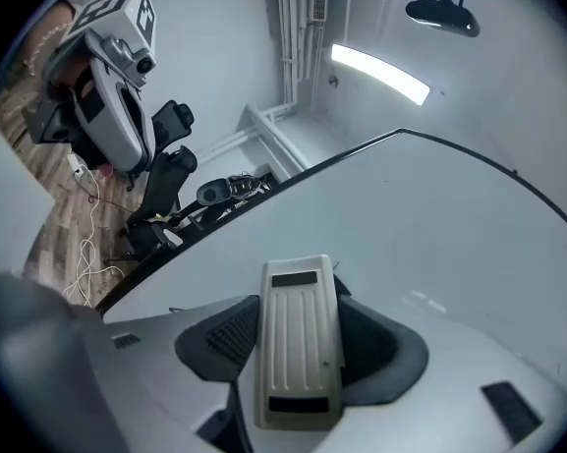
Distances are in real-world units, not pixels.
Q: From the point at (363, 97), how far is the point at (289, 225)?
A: 255.7 cm
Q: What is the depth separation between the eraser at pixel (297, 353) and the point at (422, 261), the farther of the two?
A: 2.4 cm
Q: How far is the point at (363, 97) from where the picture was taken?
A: 155.5 cm
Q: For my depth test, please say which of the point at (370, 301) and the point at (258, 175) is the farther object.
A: The point at (258, 175)
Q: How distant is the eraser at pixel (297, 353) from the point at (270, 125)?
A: 251.4 cm
